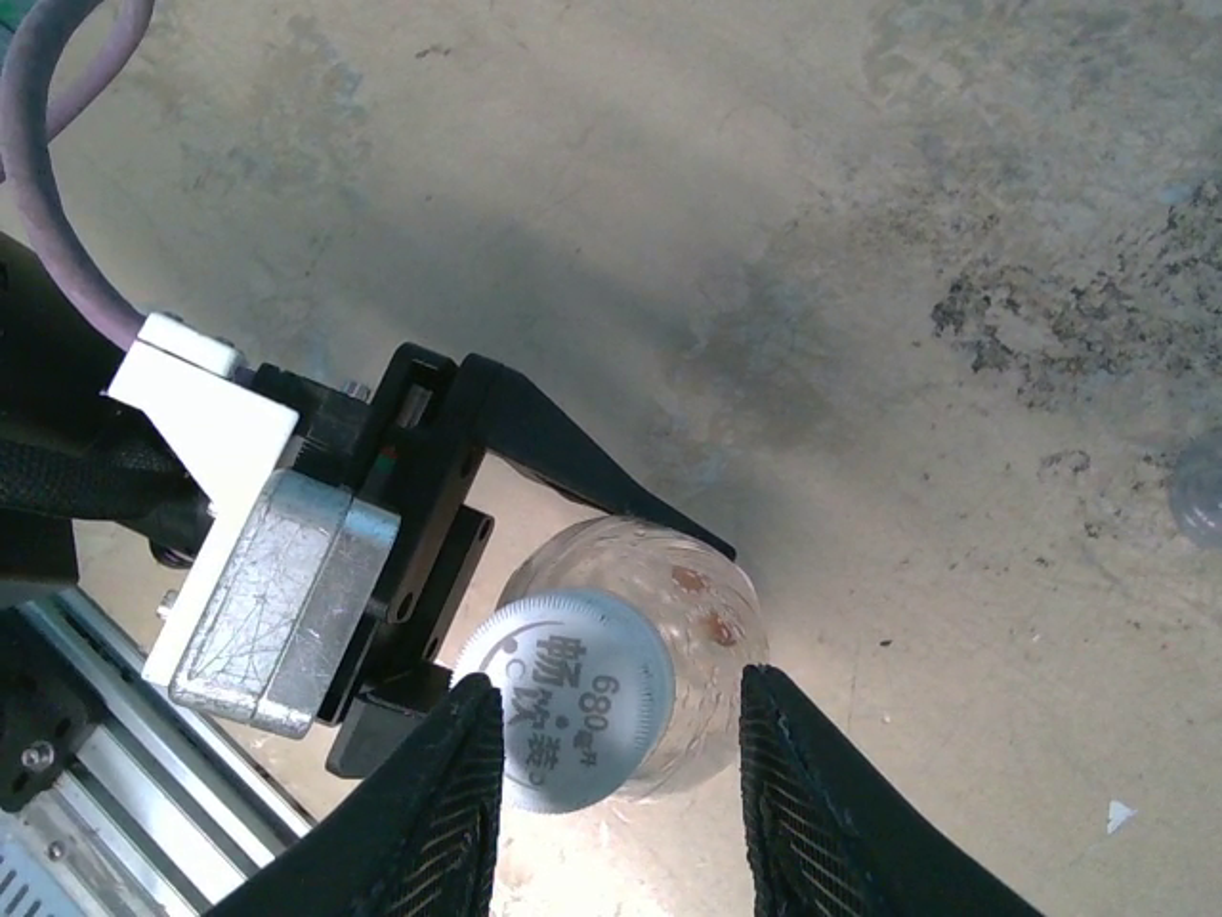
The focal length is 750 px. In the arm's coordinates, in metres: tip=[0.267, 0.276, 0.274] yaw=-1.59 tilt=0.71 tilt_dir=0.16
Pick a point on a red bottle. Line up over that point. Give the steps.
Red bottle: at (711, 598)
Going straight down, the gripper lands at: (632, 701)
Offset right in the picture ≈ 0.009 m
Offset up in the picture ≈ 0.015 m
Picture right, in the arm's axes = (cos(yaw), sin(yaw)) = (cos(-1.59), sin(-1.59)) = (-0.019, -1.000)
Picture up, in the arm's axes = (-sin(yaw), cos(yaw)) = (1.000, -0.019)
Move = offset right × picture right + offset up × picture up = 0.009 × (-0.019, -1.000) + 0.015 × (1.000, -0.019) = (0.015, -0.009) m
Goal = tip + move = (0.267, 0.276) + (0.015, -0.009) = (0.282, 0.267) m
Distance to move = √(0.015² + (-0.009)²) = 0.017 m
Lined up before the move (within 0.02 m)? 0.017 < 0.02, so yes
